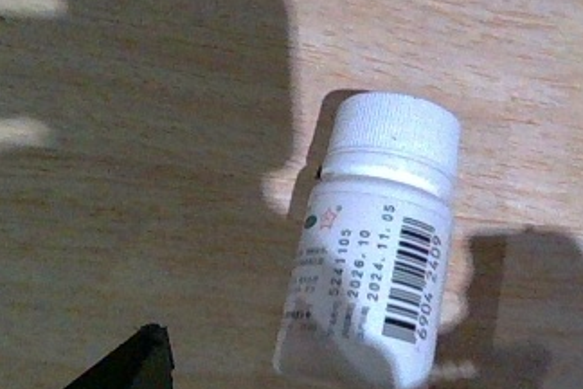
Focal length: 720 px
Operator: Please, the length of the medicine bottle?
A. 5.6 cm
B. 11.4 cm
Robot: A
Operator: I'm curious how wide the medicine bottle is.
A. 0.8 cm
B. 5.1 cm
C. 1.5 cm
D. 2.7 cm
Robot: D
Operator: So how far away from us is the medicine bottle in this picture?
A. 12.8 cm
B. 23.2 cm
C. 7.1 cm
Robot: A
